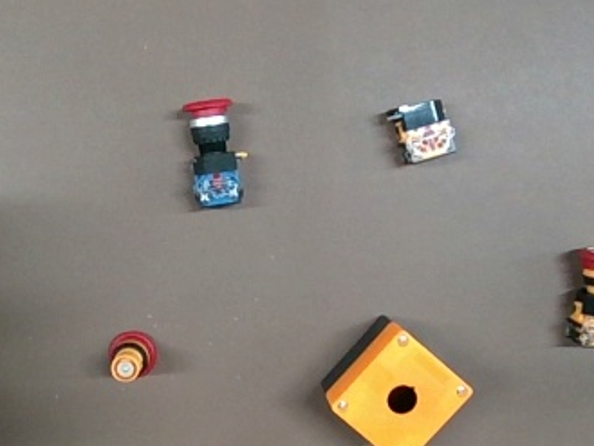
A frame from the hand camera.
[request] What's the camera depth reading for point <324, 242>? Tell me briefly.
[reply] Looking through the camera, point <324, 242> is about 556 mm away.
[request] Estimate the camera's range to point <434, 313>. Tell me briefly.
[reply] Seen from the camera, point <434, 313> lies at a depth of 568 mm.
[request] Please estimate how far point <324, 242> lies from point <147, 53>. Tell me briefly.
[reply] The distance from point <324, 242> to point <147, 53> is 198 mm.
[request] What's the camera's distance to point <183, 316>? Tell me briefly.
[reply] The distance from the camera to point <183, 316> is 547 mm.
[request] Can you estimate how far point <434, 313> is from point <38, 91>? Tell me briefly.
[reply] distance from point <38, 91> to point <434, 313> is roughly 354 mm
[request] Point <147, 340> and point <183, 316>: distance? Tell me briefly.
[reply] The distance from point <147, 340> to point <183, 316> is 34 mm.
